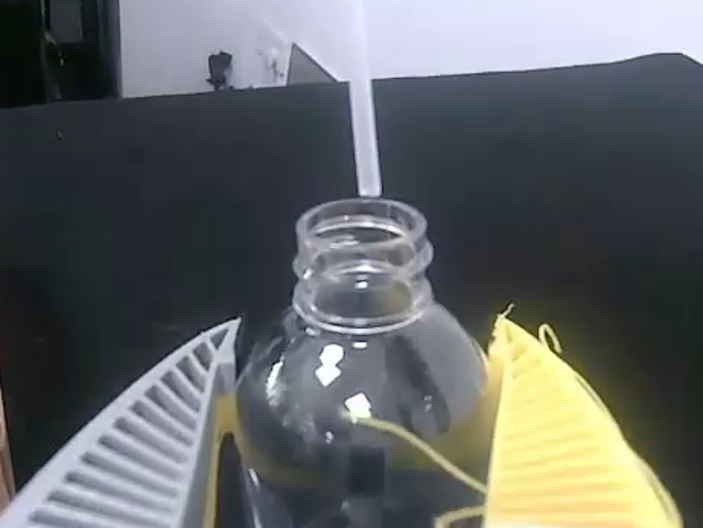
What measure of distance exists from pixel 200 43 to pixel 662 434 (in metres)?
1.563

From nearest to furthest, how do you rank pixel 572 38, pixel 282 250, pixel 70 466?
pixel 70 466 < pixel 282 250 < pixel 572 38

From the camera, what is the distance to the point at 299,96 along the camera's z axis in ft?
1.824

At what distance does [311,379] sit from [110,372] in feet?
0.705

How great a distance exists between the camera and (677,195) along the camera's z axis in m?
0.502

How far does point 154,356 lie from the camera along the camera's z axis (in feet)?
1.008

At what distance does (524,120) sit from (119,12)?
54.11 inches

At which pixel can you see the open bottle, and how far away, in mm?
(358, 341), 106 mm

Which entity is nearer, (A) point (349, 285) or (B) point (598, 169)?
(A) point (349, 285)

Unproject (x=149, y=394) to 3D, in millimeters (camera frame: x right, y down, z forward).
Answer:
(-31, 20, 106)

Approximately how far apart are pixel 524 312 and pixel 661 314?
8.1 centimetres

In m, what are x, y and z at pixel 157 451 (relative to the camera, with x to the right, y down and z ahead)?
(-0.026, 0.025, 0.095)

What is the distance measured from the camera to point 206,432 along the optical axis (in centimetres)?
10.1

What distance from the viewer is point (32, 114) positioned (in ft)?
1.545

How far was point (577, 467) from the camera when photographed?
91mm

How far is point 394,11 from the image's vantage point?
1.083 m

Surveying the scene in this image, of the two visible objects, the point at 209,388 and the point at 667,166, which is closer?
the point at 209,388

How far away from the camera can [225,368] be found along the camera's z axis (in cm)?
11.6
